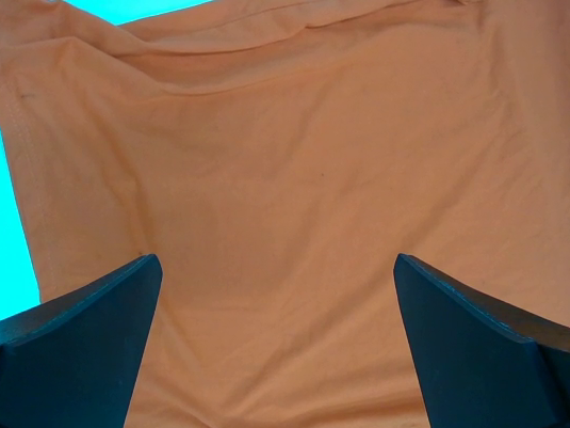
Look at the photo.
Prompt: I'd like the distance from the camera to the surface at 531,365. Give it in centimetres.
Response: The z-distance from the camera to the surface at 531,365 is 6.9 centimetres.

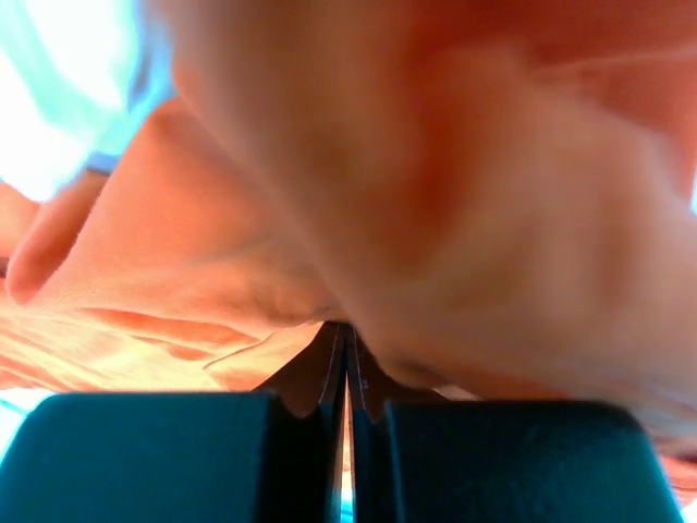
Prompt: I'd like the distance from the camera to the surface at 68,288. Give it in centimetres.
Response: The z-distance from the camera to the surface at 68,288 is 11.9 centimetres.

